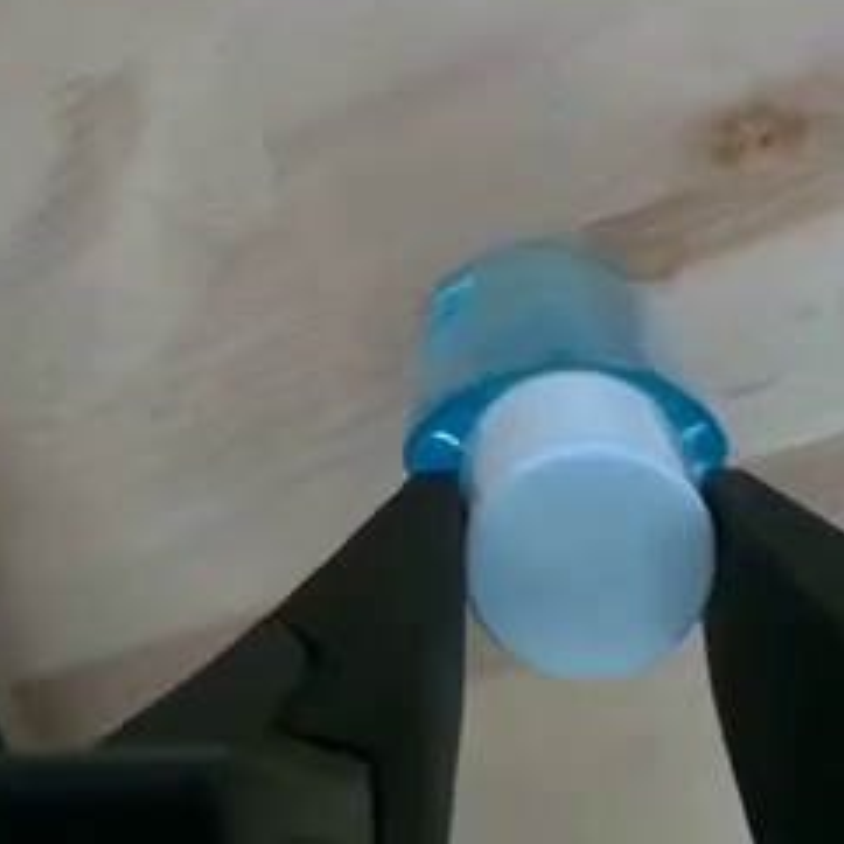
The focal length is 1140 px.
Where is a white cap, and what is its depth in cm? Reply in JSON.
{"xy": [586, 513], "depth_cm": 9.3}
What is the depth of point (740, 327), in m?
0.19
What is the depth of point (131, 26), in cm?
17.3
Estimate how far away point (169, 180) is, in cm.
17.9
